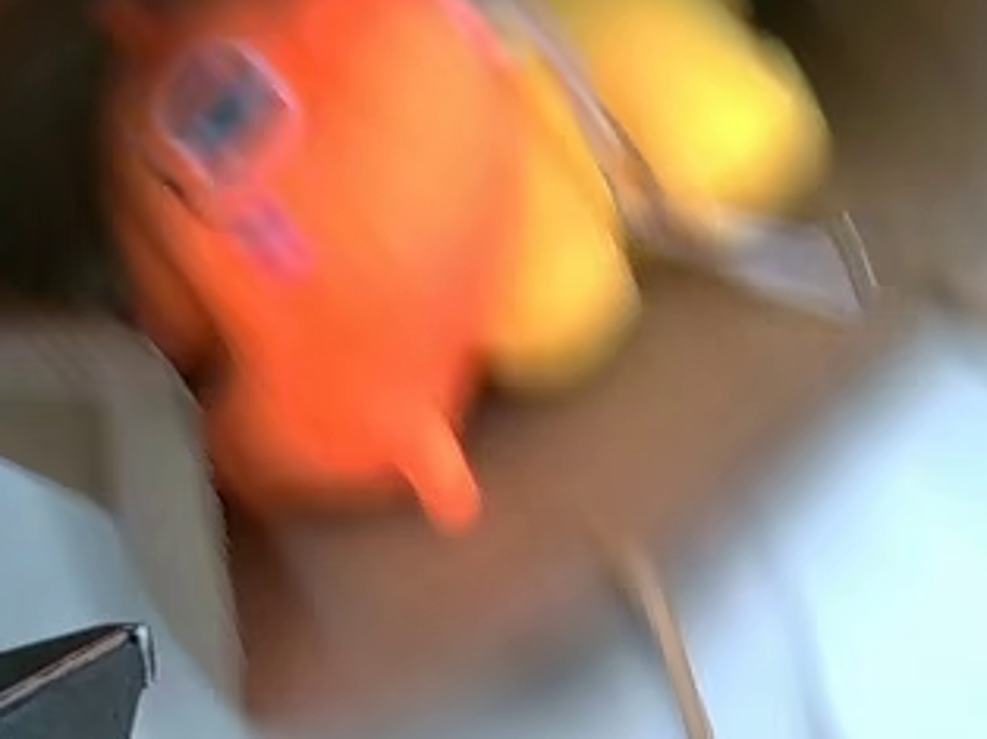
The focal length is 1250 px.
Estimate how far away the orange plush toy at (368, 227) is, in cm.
19.9
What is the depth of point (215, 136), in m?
0.188
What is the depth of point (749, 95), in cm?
21.3
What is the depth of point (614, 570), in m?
0.199
